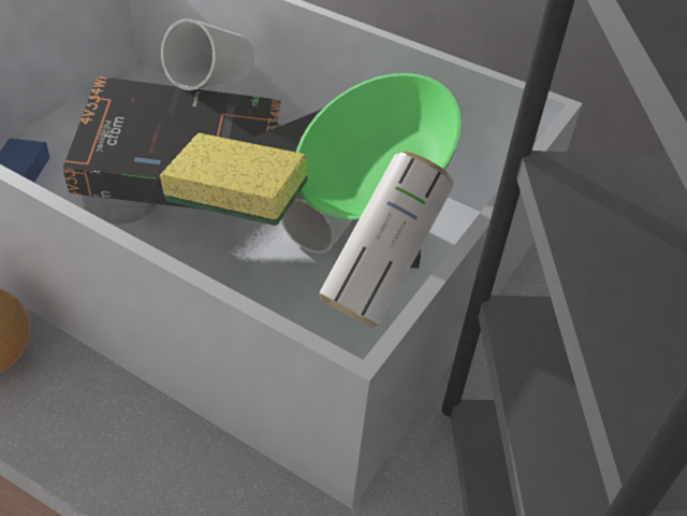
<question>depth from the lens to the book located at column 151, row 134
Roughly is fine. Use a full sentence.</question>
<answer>The camera is 762 mm from the book located at column 151, row 134.</answer>
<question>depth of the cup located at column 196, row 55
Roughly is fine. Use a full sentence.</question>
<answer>The camera is 845 mm from the cup located at column 196, row 55.</answer>
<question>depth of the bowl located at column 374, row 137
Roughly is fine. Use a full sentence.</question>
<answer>The camera is 744 mm from the bowl located at column 374, row 137.</answer>
